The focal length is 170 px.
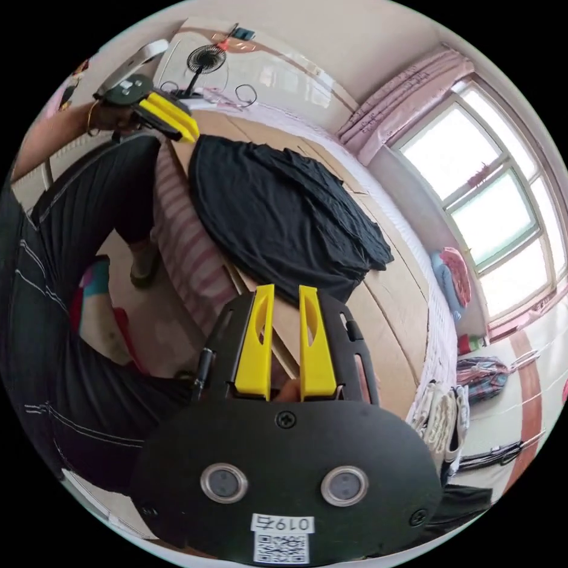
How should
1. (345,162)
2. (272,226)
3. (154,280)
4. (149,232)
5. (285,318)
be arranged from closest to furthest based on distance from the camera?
(285,318)
(272,226)
(149,232)
(154,280)
(345,162)

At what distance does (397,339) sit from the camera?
458 millimetres

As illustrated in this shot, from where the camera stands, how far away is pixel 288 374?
245 mm

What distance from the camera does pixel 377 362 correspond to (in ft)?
1.184

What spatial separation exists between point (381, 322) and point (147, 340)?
107.2 cm

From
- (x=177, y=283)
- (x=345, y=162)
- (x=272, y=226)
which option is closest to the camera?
(x=272, y=226)

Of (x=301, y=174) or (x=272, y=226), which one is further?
(x=301, y=174)

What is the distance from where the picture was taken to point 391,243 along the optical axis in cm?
86.2

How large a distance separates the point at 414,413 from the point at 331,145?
7.468 ft

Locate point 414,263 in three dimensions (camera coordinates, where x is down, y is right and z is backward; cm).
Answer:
(-15.4, 93.7, -101.8)

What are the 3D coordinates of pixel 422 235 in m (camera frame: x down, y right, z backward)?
(-0.768, 2.134, -2.066)

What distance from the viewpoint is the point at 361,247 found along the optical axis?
52.6cm

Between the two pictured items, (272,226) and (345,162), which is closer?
(272,226)

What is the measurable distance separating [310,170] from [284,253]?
56.9cm

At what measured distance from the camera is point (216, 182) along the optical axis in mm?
340

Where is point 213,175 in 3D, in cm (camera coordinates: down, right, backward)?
(-26.2, -16.8, -34.4)

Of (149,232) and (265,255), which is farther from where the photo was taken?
(149,232)

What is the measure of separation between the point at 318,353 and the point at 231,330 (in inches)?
1.72

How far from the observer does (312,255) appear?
0.390 m

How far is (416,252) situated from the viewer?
4.327 ft

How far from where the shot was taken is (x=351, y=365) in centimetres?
6.6

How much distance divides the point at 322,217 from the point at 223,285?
35.3 cm

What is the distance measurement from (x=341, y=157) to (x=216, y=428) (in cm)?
199.5
